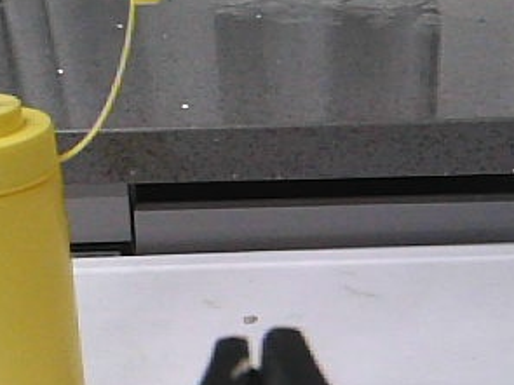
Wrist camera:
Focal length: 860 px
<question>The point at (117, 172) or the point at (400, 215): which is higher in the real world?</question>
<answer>point at (117, 172)</answer>
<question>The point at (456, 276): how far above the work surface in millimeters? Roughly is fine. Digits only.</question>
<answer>0</answer>
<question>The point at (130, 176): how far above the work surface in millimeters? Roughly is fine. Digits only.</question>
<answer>61</answer>
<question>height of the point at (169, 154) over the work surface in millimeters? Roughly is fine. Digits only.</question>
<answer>76</answer>
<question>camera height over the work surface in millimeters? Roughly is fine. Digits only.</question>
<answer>275</answer>
